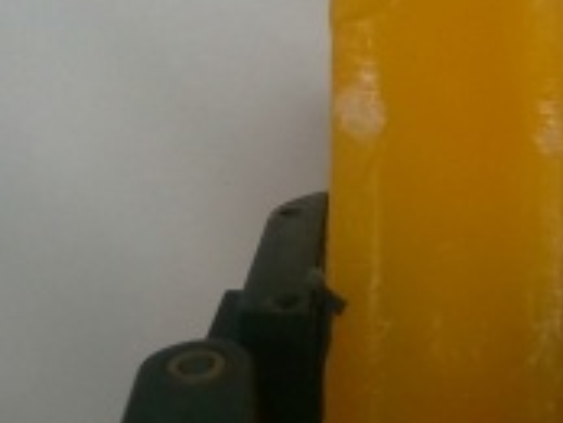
Distance from camera: which is greater, point (528, 281) or point (301, 151)? Answer in a sentence.
Of the two, point (528, 281) and point (301, 151), the farther is point (301, 151).
Please verify whether the lens is less than 1.8 inches from the orange soap bar near (453, 226). (Y/N)
N
Could you tell me how far apart the orange soap bar near (453, 226) and point (56, 284) really are (inches)? Answer in a sentence.
The orange soap bar near (453, 226) and point (56, 284) are 4.8 inches apart.
Point (382, 388) is how far from the camera (inches)? Answer in a sentence.
Point (382, 388) appears at a camera distance of 3.1 inches.
Order point (56, 284) and point (522, 395) by distance to the camera: which is closest? Answer in a sentence.
Checking point (56, 284) against point (522, 395), the one with less depth is point (522, 395).
Nearer to camera: point (366, 248), or point (112, 248)? Answer in a sentence.
When point (366, 248) and point (112, 248) are compared by distance to the camera, the closer is point (366, 248).
Not the pixel distance, the real one: how far is point (528, 281) from point (301, 151) (inches)? Answer in a sentence.
Going straight from point (528, 281) to point (301, 151) covers 4.0 inches.
